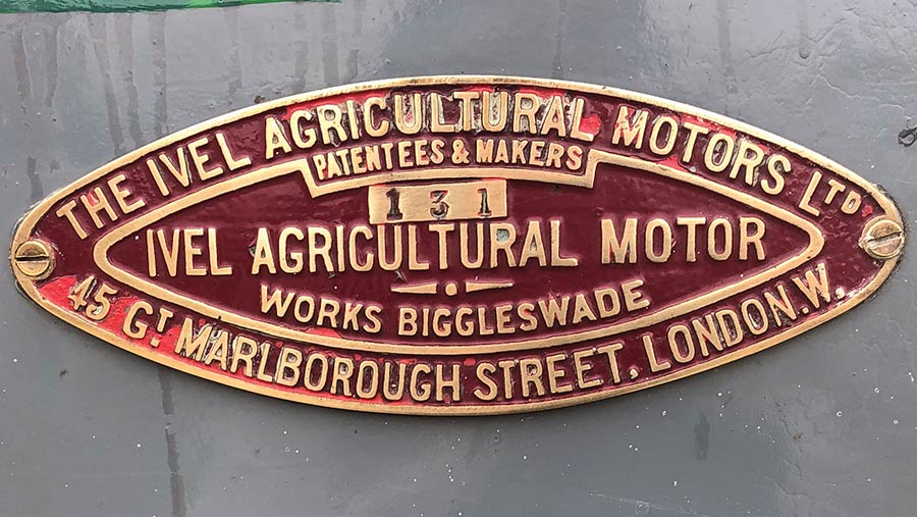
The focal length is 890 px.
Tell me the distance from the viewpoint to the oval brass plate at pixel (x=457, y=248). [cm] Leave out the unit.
30.1
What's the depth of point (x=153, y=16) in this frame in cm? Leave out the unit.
29.6
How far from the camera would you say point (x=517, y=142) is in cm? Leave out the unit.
29.6
